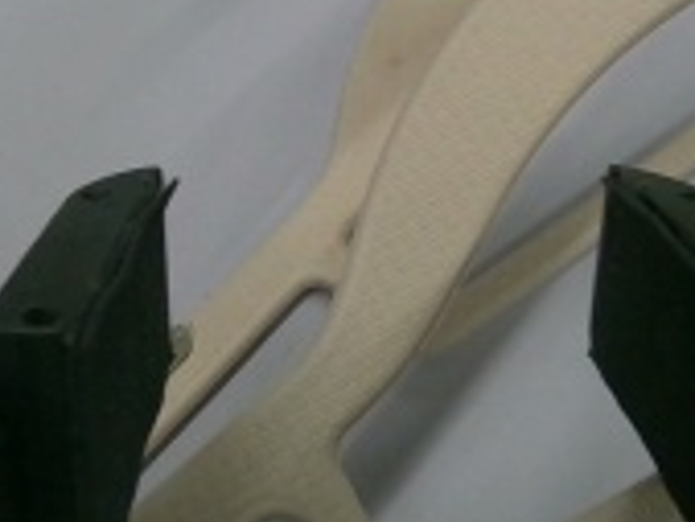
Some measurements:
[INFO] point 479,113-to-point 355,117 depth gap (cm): 6
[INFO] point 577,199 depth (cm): 16
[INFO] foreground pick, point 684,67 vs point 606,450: point 606,450
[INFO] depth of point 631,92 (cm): 17
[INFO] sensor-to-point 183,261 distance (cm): 16
